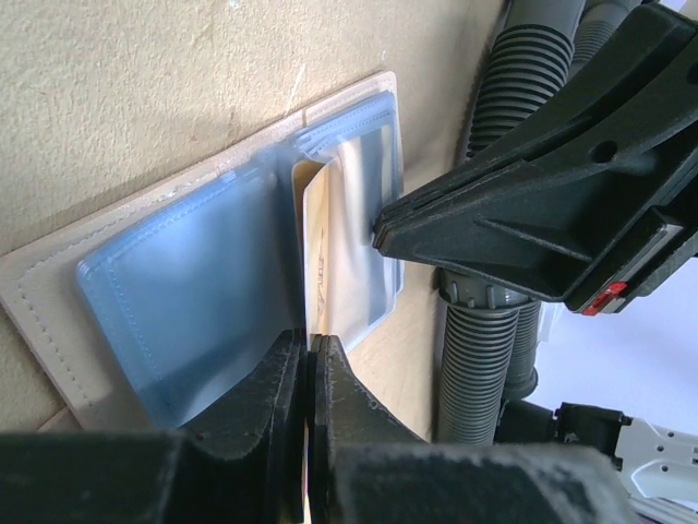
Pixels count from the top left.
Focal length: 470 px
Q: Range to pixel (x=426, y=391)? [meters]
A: 0.353 m.
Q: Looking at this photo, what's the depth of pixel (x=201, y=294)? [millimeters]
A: 134 mm.
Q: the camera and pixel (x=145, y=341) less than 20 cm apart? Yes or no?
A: Yes.
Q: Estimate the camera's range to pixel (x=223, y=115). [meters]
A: 0.131 m.
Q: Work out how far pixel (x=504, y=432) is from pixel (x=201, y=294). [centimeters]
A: 50.4 cm.
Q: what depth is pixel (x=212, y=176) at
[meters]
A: 0.131 m.
